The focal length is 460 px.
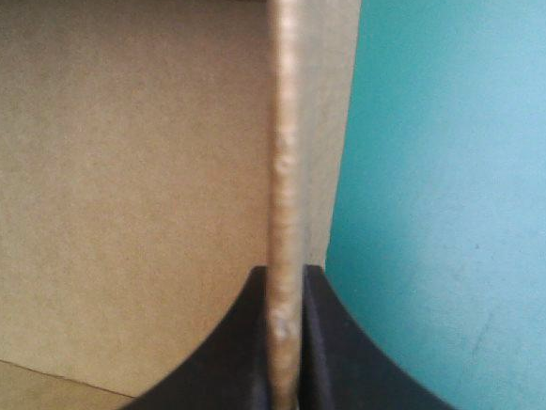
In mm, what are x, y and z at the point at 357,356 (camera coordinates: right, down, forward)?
(14, 25, 80)

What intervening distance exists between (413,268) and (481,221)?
0.162ft

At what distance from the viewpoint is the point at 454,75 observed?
31.3 centimetres

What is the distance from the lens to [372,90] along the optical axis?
0.329 m

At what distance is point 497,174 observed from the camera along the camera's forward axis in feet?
0.938

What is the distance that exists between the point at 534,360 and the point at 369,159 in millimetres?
149

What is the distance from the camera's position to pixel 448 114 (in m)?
0.307

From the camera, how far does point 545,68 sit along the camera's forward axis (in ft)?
0.967

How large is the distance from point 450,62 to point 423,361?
7.74 inches

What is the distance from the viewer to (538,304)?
260mm

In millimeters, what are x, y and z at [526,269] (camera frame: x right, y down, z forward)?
(144, 36, 266)

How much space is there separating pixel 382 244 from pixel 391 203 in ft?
0.091

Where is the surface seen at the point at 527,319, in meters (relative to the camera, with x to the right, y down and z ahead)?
(0.140, 0.063, 0.260)

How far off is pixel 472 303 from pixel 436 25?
0.194m

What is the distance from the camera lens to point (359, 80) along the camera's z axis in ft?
1.100

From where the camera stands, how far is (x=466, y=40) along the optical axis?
1.042 ft

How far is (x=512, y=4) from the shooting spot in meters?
0.314

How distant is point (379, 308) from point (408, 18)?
0.211 meters
